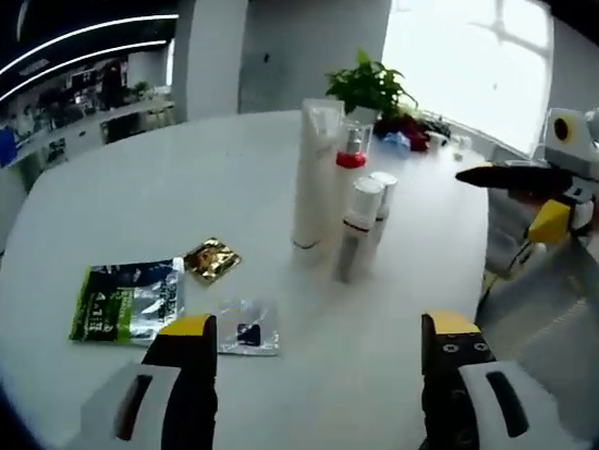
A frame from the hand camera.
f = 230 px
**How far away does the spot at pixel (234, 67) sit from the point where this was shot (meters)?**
2.216 meters

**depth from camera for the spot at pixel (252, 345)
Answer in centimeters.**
18.8 centimeters

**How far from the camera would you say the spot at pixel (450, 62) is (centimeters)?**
135.0 centimeters

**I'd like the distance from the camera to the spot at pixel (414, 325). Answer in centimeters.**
21.5 centimeters

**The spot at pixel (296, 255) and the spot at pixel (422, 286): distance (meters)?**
0.168 meters

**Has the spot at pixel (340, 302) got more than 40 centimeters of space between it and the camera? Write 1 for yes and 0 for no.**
0

